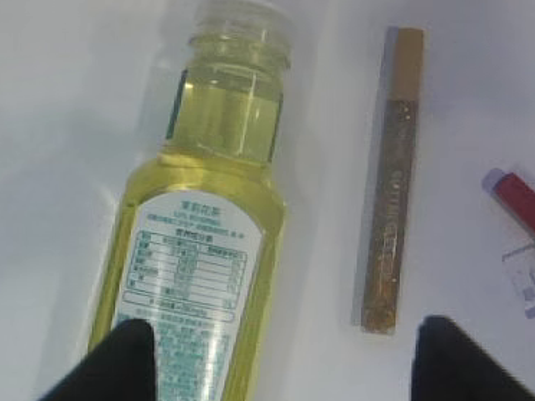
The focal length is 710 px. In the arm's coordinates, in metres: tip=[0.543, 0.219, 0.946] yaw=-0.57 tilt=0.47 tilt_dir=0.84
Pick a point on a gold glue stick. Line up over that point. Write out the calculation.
Gold glue stick: pixel (393, 197)
Spot straight below the gripper: (251, 307)
Error right in the picture ≈ 0.061 m
Error up in the picture ≈ 0.042 m
Picture right, in the arm's axes = (cos(yaw), sin(yaw)) = (cos(-0.57), sin(-0.57)) = (0.842, -0.540)
Picture up, in the arm's axes = (-sin(yaw), cos(yaw)) = (0.540, 0.842)
Move = error right × picture right + error up × picture up = 0.061 × (0.842, -0.540) + 0.042 × (0.540, 0.842) = (0.074, 0.002) m
New position = tip + move = (0.543, 0.219) + (0.074, 0.002) = (0.617, 0.221) m
Distance to move = √(0.074² + 0.002²) = 0.074 m
Lined up before moving (within 0.02 m)? 0.074 ≥ 0.02, so no
